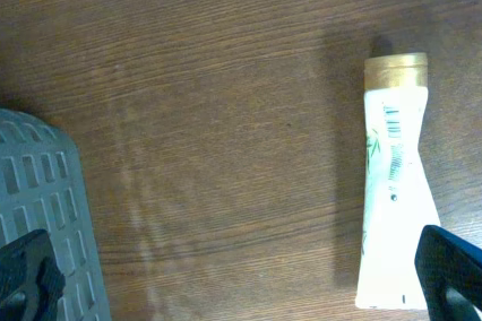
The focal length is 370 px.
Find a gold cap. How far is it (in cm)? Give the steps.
Pixel: (398, 70)
Opposite edges: (365, 73), (427, 69)
Size in pixels = sqrt((427 - 365)^2 + (73 - 69)^2) = 62 px
Real size: about 4.7 cm
Distance = focal length * real size / size in pixels = 370 * 4.7 / 62 = 28.0 cm
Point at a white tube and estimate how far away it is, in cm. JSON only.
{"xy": [401, 209], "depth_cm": 29.6}
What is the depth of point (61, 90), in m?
0.367
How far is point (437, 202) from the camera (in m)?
0.324
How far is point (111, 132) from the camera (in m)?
0.360
